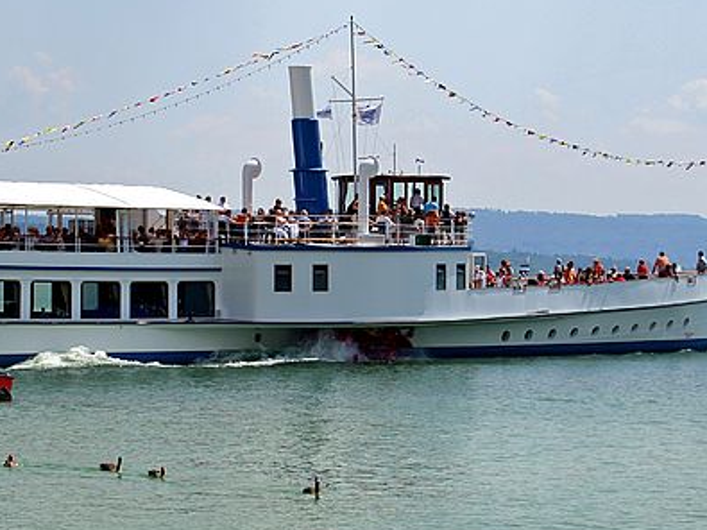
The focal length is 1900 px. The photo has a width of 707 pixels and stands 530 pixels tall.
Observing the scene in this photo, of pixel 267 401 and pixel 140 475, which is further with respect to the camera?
pixel 267 401

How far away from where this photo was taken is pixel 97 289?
67174 millimetres

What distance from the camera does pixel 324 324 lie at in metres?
69.7

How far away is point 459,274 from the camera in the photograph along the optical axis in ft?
239

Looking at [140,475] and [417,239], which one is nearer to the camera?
[140,475]

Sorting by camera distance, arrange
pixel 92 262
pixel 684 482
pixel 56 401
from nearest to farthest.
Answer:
pixel 684 482 < pixel 56 401 < pixel 92 262

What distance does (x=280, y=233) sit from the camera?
70.4 m

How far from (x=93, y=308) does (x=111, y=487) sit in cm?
3057

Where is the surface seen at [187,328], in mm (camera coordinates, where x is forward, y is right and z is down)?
(68397, -6005, 2294)

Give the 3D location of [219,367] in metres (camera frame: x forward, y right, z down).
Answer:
(67.40, -4.77, 3.66)

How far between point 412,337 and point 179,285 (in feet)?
30.6

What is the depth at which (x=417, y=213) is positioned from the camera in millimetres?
73318

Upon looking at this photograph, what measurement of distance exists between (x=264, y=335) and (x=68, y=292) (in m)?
7.98

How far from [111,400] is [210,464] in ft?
47.7

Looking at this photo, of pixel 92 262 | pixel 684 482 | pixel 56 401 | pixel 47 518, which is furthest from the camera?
pixel 92 262

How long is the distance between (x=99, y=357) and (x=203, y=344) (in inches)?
176

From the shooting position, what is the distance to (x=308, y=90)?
7523 centimetres

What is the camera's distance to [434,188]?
74.8 meters

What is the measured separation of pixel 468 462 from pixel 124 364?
85.6 ft

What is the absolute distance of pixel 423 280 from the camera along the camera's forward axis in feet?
233

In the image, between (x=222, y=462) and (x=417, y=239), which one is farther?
(x=417, y=239)

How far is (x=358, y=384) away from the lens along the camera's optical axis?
62.3m

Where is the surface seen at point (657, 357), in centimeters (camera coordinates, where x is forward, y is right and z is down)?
(7892, 1261, 383)
